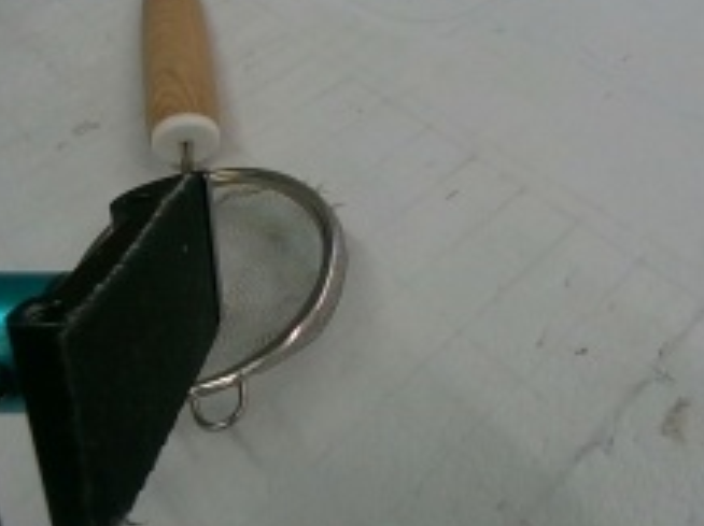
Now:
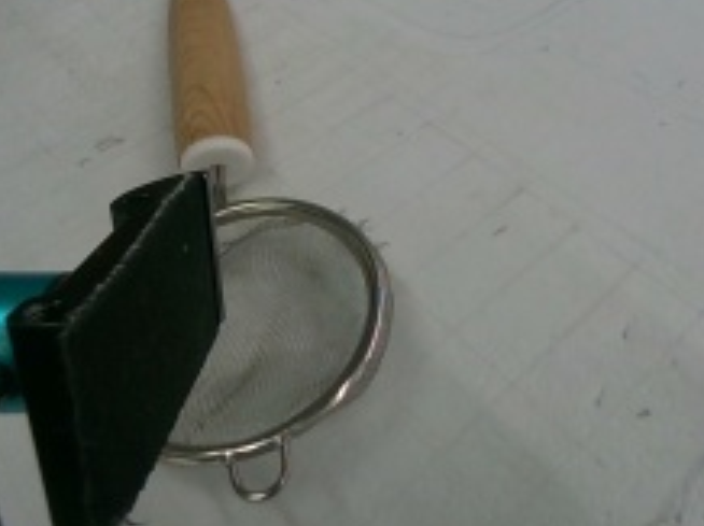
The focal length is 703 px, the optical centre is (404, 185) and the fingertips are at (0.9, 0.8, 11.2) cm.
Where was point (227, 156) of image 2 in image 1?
[195, 132]
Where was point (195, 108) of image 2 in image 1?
[164, 89]
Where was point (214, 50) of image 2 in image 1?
[184, 38]
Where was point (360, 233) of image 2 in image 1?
[318, 197]
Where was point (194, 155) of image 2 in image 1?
[163, 131]
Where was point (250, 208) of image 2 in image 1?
[216, 177]
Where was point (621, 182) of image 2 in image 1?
[567, 148]
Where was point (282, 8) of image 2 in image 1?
[251, 0]
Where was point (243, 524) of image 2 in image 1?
[208, 458]
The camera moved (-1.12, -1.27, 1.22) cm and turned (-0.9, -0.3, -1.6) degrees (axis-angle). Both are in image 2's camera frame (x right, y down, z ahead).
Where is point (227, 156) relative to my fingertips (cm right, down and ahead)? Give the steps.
Same point in image 1: (195, 132)
Lens distortion: small
Without the rotation = (195, 132) rotated by (0.9, 0.3, 1.6) degrees = (200, 115)
Shift in y = 115 - 156 = -41 px
Pixels from centre = 115 - 185 = -70 px
Depth = (focal length · move down - pixels from centre · move ahead) / shift = (703 · (-1.27) - (-70) · 1.22) / (-41) = (-892.81 - (-85.4)) / (-41) = -807.41 / (-41) = 19.7 cm
Right of the camera = (x - centre x) · depth / focal length = (227 - 404) · 19.7 / 703 = -5.0 cm
Down from the camera = (y - centre y) · depth / focal length = (156 - 185) · 19.7 / 703 = -0.8 cm
From the fingertips = (right, down, depth) - fingertips = (-5.0, -0.8, 19.7) - (0.9, 0.8, 11.2) = (-5.9, -1.6, 8.5) cm
Would the fingertips close on that exact spot? no
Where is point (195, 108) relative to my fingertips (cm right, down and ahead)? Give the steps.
Same point in image 1: (164, 89)
Lens distortion: small
Without the rotation = (164, 89) rotated by (0.9, 0.3, 1.6) degrees = (170, 71)
Shift in y = 71 - 108 = -37 px
Pixels from centre = 71 - 185 = -114 px
Depth = (focal length · move down - pixels from centre · move ahead) / shift = (703 · (-1.27) - (-114) · 1.22) / (-37) = (-892.81 - (-139.08)) / (-37) = -753.73 / (-37) = 20.4 cm
Right of the camera = (x - centre x) · depth / focal length = (195 - 404) · 20.4 / 703 = -6.1 cm
Down from the camera = (y - centre y) · depth / focal length = (108 - 185) · 20.4 / 703 = -2.2 cm
From the fingertips = (right, down, depth) - fingertips = (-6.1, -2.2, 20.4) - (0.9, 0.8, 11.2) = (-7.0, -3.0, 9.2) cm
Would the fingertips close on that exact spot? no
